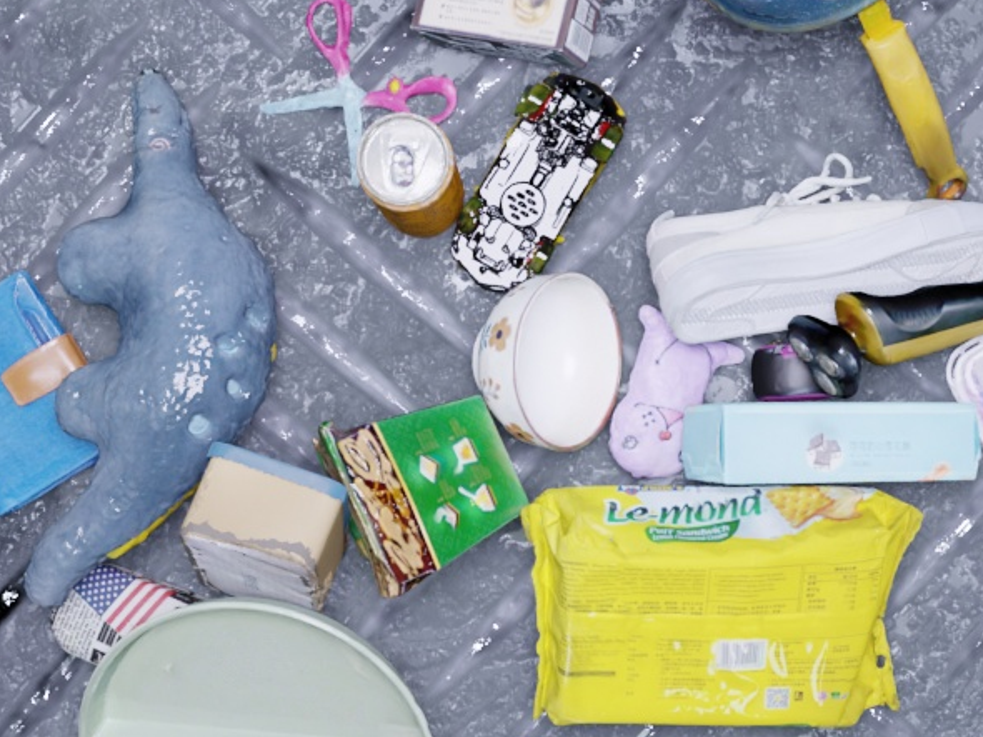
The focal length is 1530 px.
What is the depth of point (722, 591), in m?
0.928
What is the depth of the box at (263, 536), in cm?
92.8
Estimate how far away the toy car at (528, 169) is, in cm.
100.7
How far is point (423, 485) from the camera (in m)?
0.922
